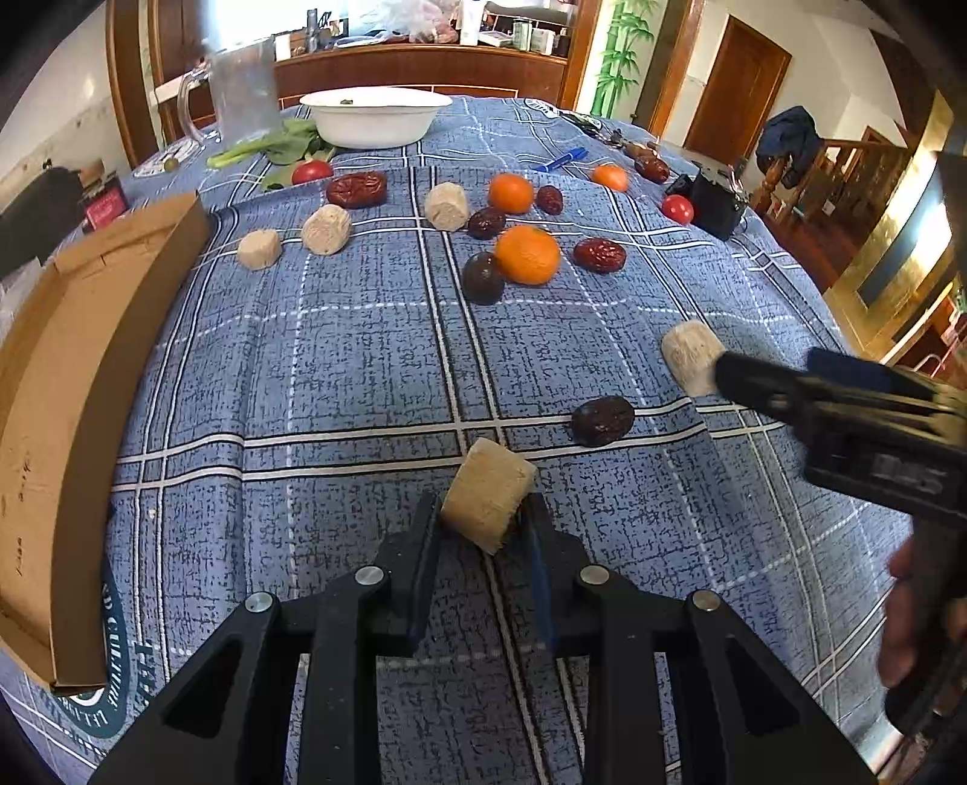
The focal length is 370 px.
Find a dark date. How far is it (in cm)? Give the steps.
Location: (602, 420)
Edge pixels: (598, 397), (607, 444)
Size in pixels = sqrt((607 - 598)^2 + (444 - 397)^2) = 48 px
Actual size: about 1.9 cm
Distance = focal length * actual size / size in pixels = 370 * 1.9 / 48 = 14.6 cm
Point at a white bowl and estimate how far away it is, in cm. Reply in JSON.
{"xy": [374, 116], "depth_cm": 23.8}
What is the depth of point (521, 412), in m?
0.154
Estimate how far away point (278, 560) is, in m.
0.110
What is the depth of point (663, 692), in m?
0.089
